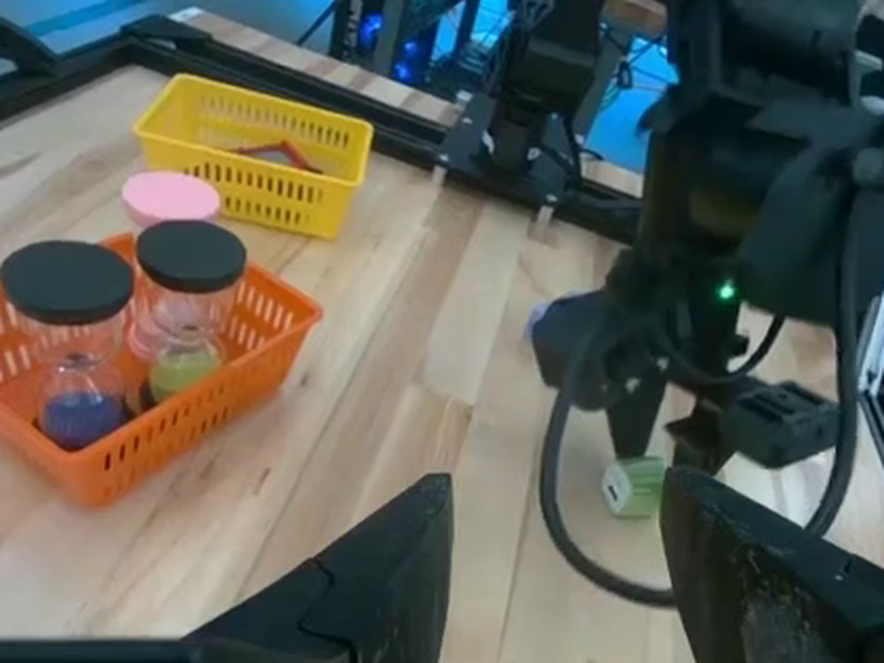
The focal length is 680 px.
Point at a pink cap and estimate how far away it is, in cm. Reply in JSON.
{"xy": [169, 196], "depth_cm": 32.7}
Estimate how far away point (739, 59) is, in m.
0.286
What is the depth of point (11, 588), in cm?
27.4
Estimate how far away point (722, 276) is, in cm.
32.1
